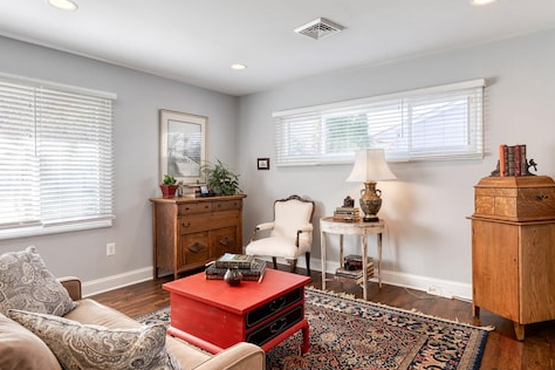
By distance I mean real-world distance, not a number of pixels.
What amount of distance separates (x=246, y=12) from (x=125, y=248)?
2.67 meters

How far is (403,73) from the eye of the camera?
3602mm

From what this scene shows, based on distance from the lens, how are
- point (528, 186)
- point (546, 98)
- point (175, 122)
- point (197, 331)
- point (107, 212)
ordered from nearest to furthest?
1. point (197, 331)
2. point (528, 186)
3. point (546, 98)
4. point (107, 212)
5. point (175, 122)

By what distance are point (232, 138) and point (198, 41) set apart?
2.06 m

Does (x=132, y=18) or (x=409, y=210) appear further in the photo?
(x=409, y=210)

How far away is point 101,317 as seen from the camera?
5.93 ft

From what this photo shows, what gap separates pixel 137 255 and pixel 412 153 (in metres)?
3.11

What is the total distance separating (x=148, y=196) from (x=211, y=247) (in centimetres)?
93

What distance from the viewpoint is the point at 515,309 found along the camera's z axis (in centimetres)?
246

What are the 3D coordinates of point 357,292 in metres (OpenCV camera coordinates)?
(0.78, 1.05, 3.49)

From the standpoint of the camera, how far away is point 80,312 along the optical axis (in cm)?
187

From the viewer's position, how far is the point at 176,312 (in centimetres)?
218

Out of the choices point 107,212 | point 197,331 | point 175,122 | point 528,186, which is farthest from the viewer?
point 175,122

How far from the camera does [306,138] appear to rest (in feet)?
14.2

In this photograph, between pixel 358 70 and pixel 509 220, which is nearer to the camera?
pixel 509 220

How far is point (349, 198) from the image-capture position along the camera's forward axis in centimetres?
373

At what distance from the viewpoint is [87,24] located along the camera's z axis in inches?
104

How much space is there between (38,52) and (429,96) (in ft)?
12.0

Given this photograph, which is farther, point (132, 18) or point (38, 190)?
point (38, 190)

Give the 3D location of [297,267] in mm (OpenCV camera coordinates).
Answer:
(247, 1022, 4371)

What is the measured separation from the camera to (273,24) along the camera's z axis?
8.84 feet

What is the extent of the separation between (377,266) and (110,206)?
2.88 metres

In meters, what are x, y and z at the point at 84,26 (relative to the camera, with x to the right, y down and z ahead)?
(-1.52, -1.25, 2.68)
